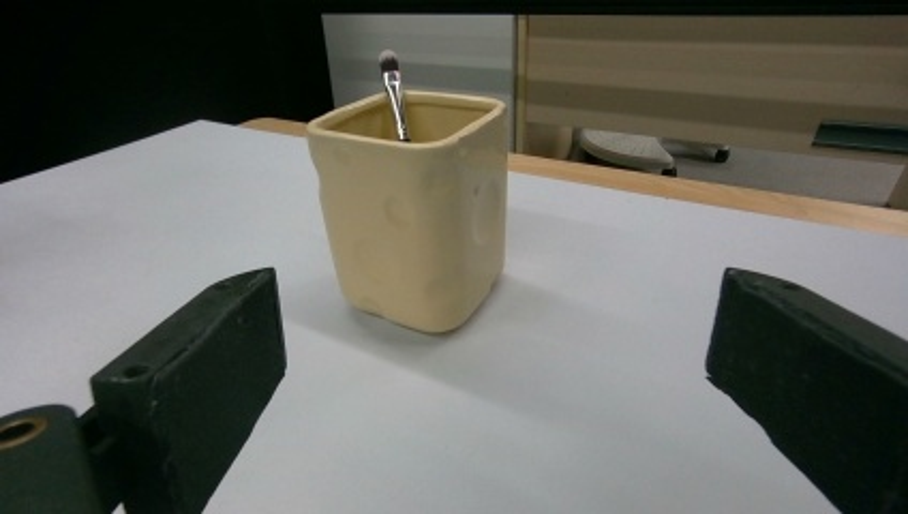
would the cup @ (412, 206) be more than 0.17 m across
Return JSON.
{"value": false}
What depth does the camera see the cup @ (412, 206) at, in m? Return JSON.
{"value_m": 0.203}
